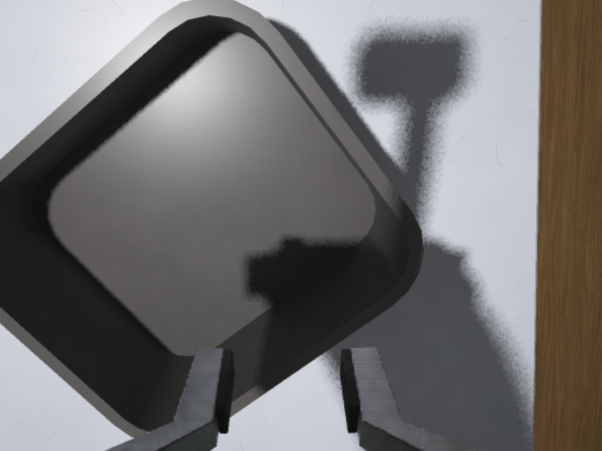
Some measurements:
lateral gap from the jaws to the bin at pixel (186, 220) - Left 5.0 cm.
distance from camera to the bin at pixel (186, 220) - 23.2 cm.
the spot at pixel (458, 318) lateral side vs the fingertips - Right.
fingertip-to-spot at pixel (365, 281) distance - 8.4 cm.
